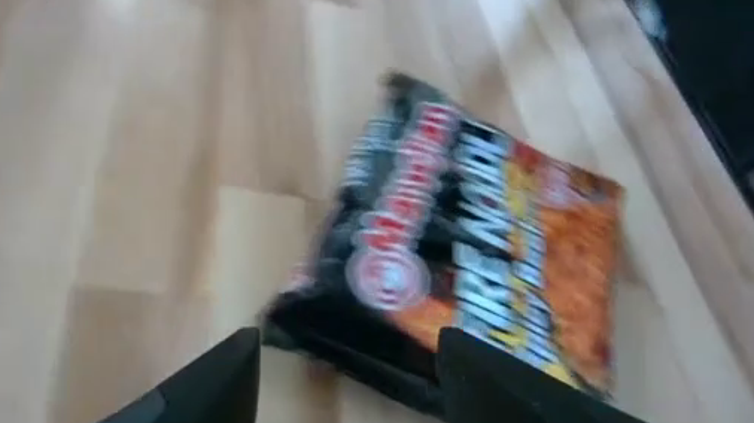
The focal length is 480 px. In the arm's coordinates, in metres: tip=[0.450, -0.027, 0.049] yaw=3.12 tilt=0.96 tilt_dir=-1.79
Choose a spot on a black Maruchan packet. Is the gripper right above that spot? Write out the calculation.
Black Maruchan packet: pixel (468, 240)
Spot straight below the gripper: (294, 420)
Gap right in the picture ≈ 0.054 m
Gap up in the picture ≈ 0.058 m
Picture right, in the arm's axes = (cos(yaw), sin(yaw)) = (cos(3.12), sin(3.12)) = (-1.000, 0.022)
Picture up, in the arm's axes = (-sin(yaw), cos(yaw)) = (-0.022, -1.000)
Move = gap right × picture right + gap up × picture up = 0.054 × (-1.000, 0.022) + 0.058 × (-0.022, -1.000) = (-0.055, -0.057) m
Goal = tip + move = (0.450, -0.027) + (-0.055, -0.057) = (0.395, -0.084) m
Distance to move = √((-0.055)² + (-0.057)²) = 0.079 m
Lined up (within 0.02 m)? 0.079 ≥ 0.02, so no
